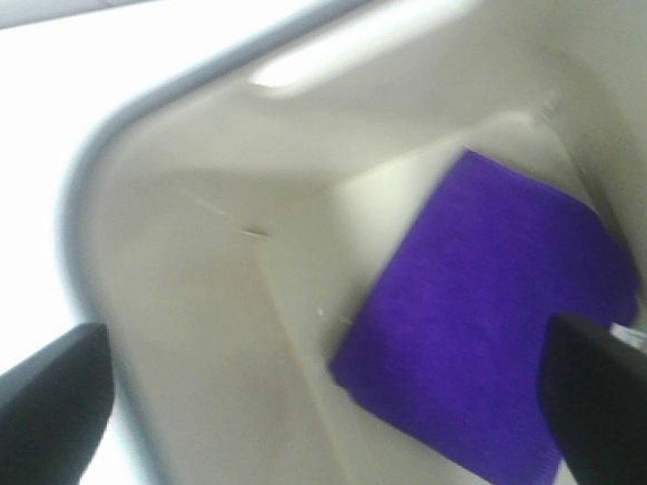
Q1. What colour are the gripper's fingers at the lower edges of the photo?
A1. The gripper's fingers are black.

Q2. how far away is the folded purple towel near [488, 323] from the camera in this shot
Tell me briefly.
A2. Close to 33.5 cm.

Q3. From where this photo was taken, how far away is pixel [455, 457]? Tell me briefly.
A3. About 34.1 cm from the camera.

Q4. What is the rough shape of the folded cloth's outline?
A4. Roughly rectangular

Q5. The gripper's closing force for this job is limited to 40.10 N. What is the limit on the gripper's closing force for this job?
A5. The gripper's closing force is limited to 40.10 N.

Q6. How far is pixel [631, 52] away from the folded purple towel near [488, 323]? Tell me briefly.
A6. Roughly 16.5 cm.

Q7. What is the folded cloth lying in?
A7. It is lying in the bottom of a pale beige bin or tub.

